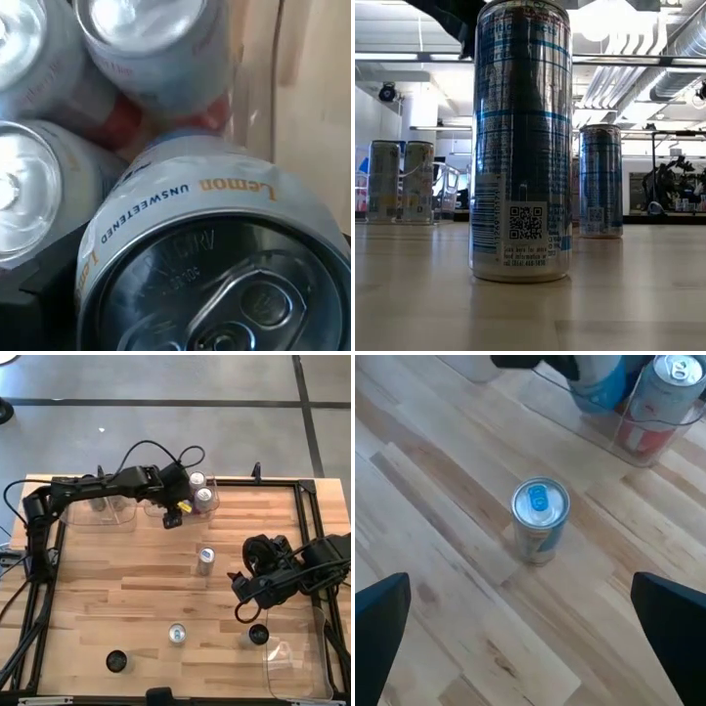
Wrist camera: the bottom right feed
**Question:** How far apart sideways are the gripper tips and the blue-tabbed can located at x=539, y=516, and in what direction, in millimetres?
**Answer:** right by 28

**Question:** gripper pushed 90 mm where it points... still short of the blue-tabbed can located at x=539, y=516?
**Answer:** yes

